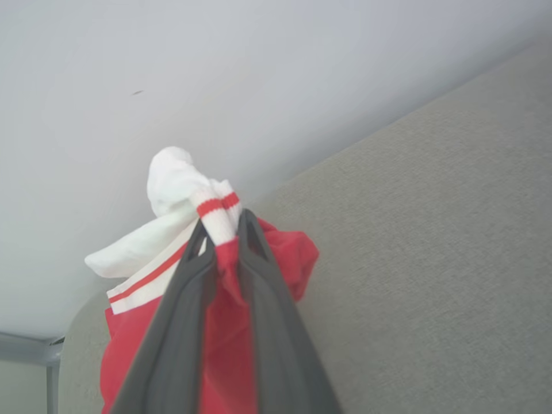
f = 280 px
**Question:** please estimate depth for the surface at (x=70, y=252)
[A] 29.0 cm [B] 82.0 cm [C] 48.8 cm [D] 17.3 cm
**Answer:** [C]

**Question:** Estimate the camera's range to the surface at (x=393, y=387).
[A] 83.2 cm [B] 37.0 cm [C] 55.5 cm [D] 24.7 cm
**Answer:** [D]

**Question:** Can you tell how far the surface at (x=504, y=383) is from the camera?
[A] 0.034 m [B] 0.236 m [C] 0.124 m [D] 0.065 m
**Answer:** [B]

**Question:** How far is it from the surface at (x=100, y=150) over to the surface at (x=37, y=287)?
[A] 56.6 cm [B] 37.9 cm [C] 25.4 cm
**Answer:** [B]

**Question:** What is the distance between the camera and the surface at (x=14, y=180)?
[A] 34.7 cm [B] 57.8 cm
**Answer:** [A]

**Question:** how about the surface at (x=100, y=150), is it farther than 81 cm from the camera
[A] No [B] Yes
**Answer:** [A]

